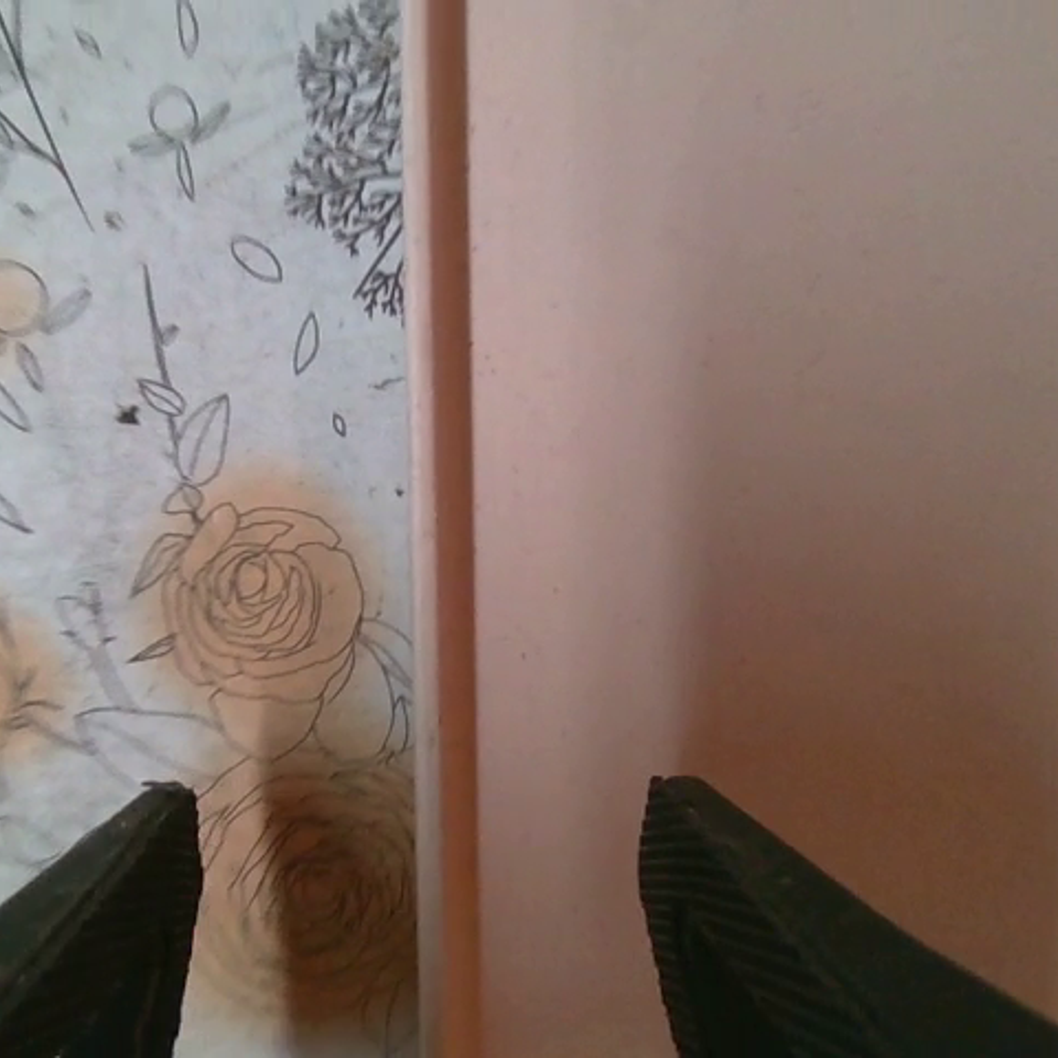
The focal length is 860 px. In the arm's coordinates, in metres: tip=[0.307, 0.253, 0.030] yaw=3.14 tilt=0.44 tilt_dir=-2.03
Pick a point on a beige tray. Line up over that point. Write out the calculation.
Beige tray: at (757, 441)
Where the gripper would land: (388, 758)
Gap right in the picture ≈ 0.053 m
Gap up in the picture ≈ 0.043 m
Picture right, in the arm's axes = (cos(yaw), sin(yaw)) = (cos(3.14), sin(3.14)) = (-1.000, 0.002)
Picture up, in the arm's axes = (-sin(yaw), cos(yaw)) = (-0.002, -1.000)
Move = gap right * picture right + gap up * picture up = 0.053 * (-1.000, 0.002) + 0.043 * (-0.002, -1.000) = (-0.053, -0.043) m
Target = tip + move = (0.307, 0.253) + (-0.053, -0.043) = (0.254, 0.210) m
Distance to move = sqrt((-0.053)^2 + (-0.043)^2) = 0.068 m
Lined up before moving (within 0.02 m)? 0.068 >= 0.02, so no
